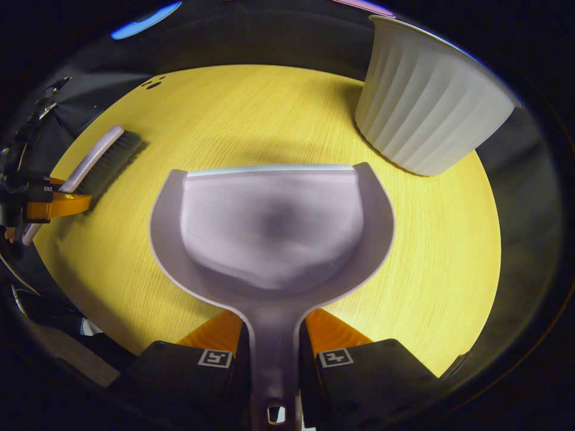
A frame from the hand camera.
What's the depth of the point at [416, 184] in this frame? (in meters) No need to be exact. 0.23 meters.
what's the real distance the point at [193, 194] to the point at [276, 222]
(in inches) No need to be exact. 4 inches.
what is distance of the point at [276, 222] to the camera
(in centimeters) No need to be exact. 18 centimeters.
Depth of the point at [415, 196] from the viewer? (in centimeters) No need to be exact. 23 centimeters.
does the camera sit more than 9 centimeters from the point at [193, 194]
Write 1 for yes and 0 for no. 1
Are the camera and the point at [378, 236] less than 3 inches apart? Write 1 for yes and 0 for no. 0
